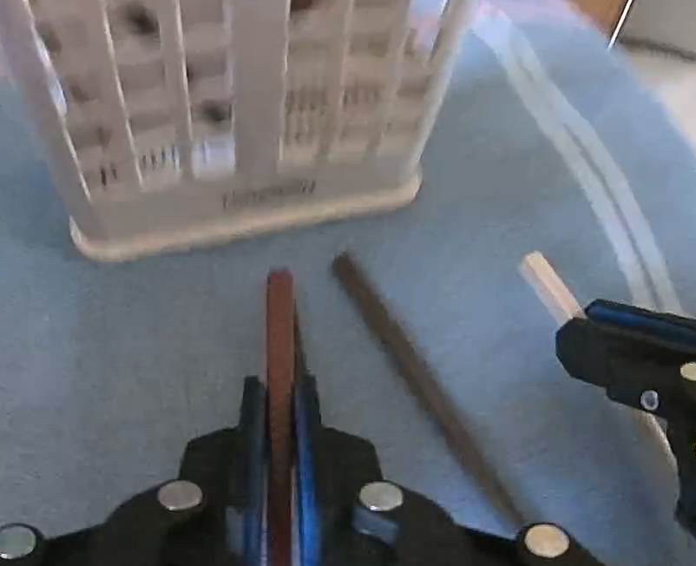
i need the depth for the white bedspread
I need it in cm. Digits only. No white bedspread in view
At what distance from the camera does the white slotted utensil basket @ (238, 49) appear? I need it in cm. Digits only. 13.2
The spot at pixel (379, 549) is how far from the camera? I need it in cm. Digits only. 7.4
Find a red chopstick. Give the pixel, then the depth in cm. (280, 326), 14.2 cm
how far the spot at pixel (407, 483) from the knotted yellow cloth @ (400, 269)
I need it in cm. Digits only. Knotted yellow cloth not visible
What's the depth to the spot at pixel (367, 456)? I need it in cm. Digits only. 9.5
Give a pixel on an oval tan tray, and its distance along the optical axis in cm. No oval tan tray visible
